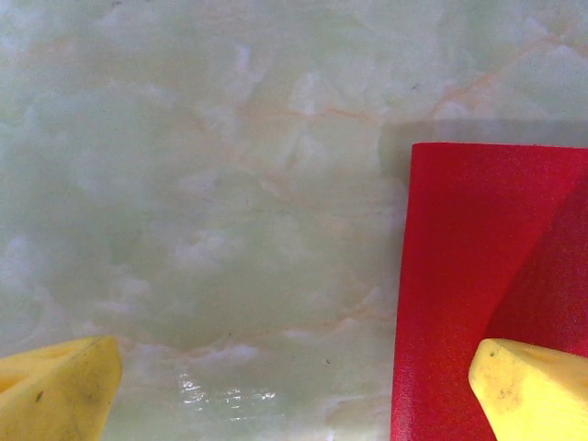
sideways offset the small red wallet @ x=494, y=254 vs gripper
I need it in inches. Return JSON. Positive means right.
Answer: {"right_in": 2}
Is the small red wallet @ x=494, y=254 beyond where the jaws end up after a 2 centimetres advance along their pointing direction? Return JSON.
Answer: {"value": false}
